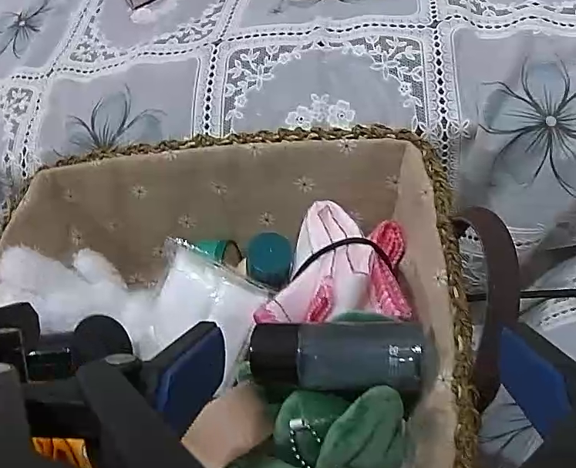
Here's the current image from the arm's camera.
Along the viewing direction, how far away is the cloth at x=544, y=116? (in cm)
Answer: 25.8
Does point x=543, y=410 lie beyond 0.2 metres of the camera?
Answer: nope
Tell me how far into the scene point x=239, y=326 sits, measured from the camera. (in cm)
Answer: 27.5
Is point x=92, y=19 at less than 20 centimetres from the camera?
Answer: nope
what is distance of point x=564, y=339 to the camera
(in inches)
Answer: 10.1
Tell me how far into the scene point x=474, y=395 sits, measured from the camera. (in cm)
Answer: 19.8
